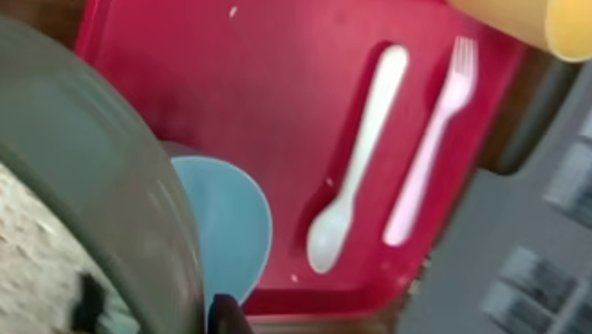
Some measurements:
Query: Is the point at <192, 22> at a shallower depth than the point at <233, 219>?
(A) Yes
(B) No
Result: A
Query: How far away from the viewer does the point at <562, 26> sit?
(A) 15 cm
(B) 23 cm
(C) 34 cm
Result: C
Query: What distance separates the point at <369, 33> from the camera?
(A) 36 cm
(B) 51 cm
(C) 104 cm
(D) 73 cm
Result: A
Query: Is the point at <289, 147> farther from the camera than the point at <222, 31>, or is it the other way around?
(A) the point at <222, 31>
(B) the point at <289, 147>
Result: B
Query: how far between the point at <233, 219> and the point at <192, 22>
(A) 6 cm
(B) 12 cm
Result: B
